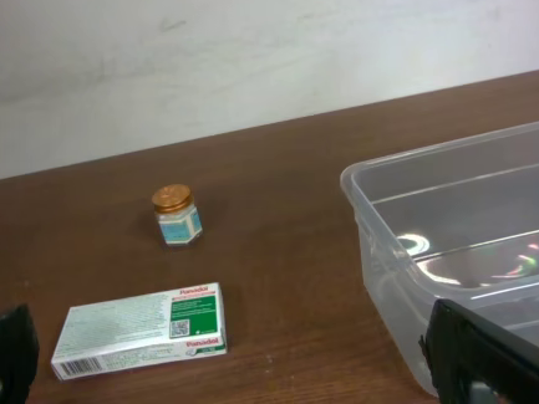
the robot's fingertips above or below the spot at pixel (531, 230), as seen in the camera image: Below.
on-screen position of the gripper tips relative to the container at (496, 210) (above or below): Below.
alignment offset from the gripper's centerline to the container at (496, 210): 8.4 inches to the right / 3.7 inches down.
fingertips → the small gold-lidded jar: 11.8 inches.
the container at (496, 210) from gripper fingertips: 12.4 inches.
